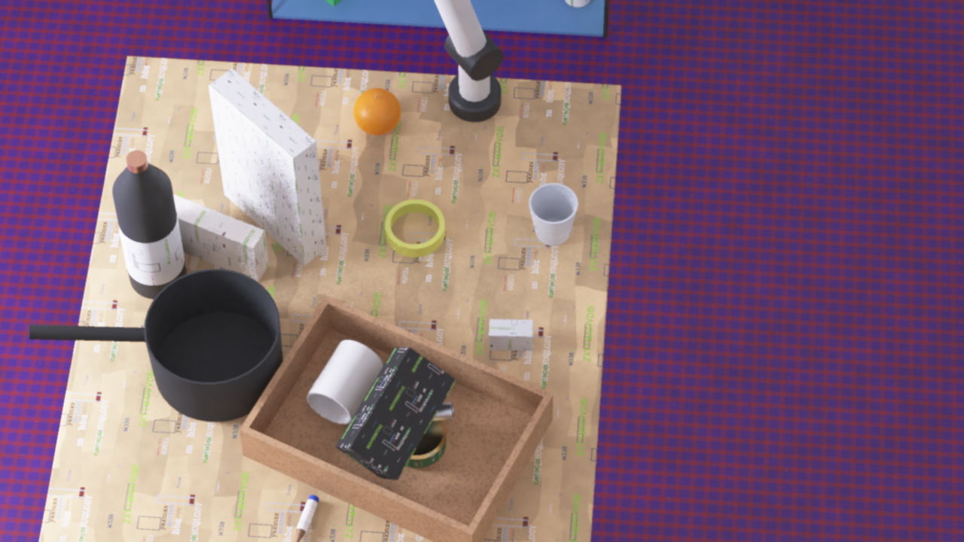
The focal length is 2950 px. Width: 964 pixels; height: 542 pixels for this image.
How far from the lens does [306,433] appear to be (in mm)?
4360

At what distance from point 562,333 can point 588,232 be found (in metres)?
0.189

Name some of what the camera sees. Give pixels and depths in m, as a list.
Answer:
- box [221, 239]: 4.451 m
- marker [306, 516]: 4.270 m

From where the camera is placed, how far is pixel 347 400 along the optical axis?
4.301 m

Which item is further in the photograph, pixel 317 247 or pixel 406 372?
pixel 317 247

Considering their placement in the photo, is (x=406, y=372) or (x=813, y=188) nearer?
(x=406, y=372)

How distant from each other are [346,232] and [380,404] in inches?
16.65

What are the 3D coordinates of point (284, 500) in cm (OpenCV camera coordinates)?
(-28.8, 33.6, 430.2)

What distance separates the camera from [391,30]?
569.9 centimetres

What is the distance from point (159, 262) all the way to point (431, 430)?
485 mm

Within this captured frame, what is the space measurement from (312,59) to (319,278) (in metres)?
1.227

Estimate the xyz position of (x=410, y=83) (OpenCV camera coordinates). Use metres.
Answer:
(-0.114, -0.299, 4.711)

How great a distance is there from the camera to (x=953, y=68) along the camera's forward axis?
5.638m

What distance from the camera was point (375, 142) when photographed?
4.649 metres

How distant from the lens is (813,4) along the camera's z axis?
5.725m

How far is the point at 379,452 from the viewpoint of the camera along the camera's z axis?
421.9 cm

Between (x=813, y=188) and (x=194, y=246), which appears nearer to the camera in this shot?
(x=194, y=246)

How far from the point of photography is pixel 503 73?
5641 millimetres
